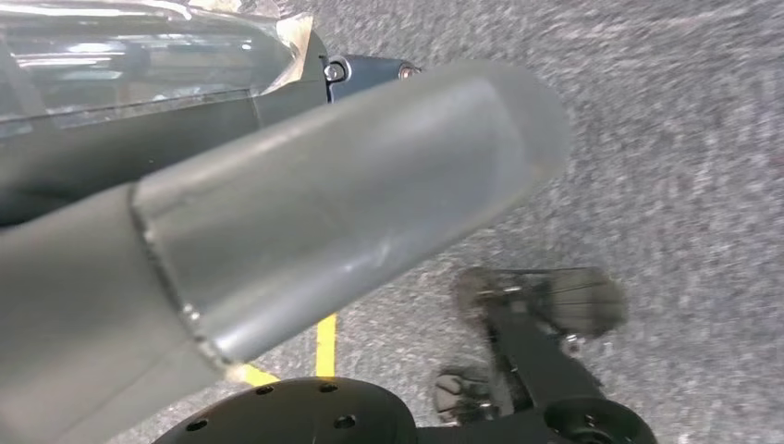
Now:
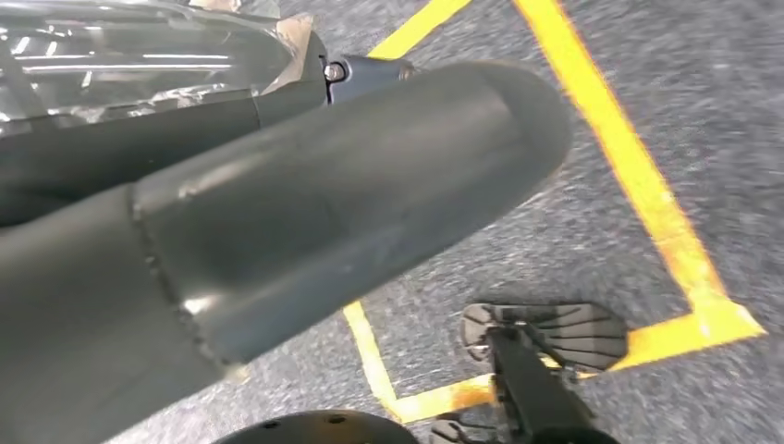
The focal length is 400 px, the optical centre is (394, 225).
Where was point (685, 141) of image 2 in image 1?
[663, 172]
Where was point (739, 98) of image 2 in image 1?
[715, 136]
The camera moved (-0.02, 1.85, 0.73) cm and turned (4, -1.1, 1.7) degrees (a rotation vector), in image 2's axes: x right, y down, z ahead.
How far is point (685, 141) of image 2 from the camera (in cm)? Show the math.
In image 1: (663, 172)
Lens distortion: small
Corrected for the turn = (663, 172) rotated by (-4, 1.1, -1.7) degrees = (671, 192)
Shift in y = 192 − 141 = 51 px
Pixels from centre = 192 − 225 = -33 px
Depth = (focal length × move down − pixels from centre × move ahead) ÷ shift = (400 × 1.85 − (-33) × 0.73) ÷ 51 = (740 − (-24.09)) ÷ 51 = 764.09 ÷ 51 = 15.0 cm
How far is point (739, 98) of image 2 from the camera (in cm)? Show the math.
In image 1: (715, 136)
Lens distortion: small
Corrected for the turn = (715, 136) rotated by (-4, 1.1, -1.7) degrees = (721, 154)
Shift in y = 154 − 98 = 56 px
Pixels from centre = 154 − 225 = -71 px
Depth = (focal length × move down − pixels from centre × move ahead) ÷ shift = (400 × 1.85 − (-71) × 0.73) ÷ 56 = (740 − (-51.83)) ÷ 56 = 791.83 ÷ 56 = 14.1 cm
